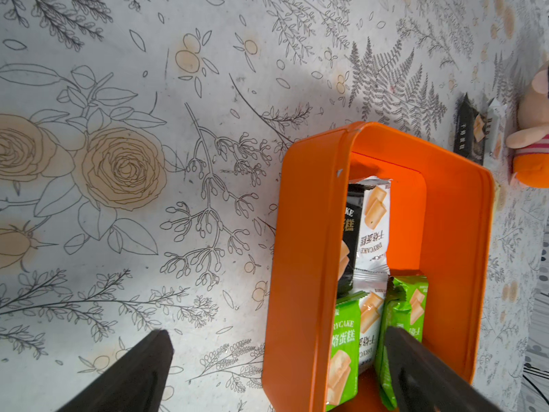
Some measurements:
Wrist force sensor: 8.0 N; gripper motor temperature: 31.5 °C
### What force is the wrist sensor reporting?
8.0 N

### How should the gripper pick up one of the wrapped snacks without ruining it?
Grip gently so the contents don't crumble.

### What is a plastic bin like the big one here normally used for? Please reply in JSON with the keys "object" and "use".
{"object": "plastic bin", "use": "storing and organizing small items"}

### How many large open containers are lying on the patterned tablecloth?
There is one large open container.

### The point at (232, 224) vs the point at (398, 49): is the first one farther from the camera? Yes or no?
No

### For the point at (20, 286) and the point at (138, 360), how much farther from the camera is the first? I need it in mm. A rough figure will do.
27

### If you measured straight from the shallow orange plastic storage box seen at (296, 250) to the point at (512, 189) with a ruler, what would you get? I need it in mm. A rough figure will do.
474

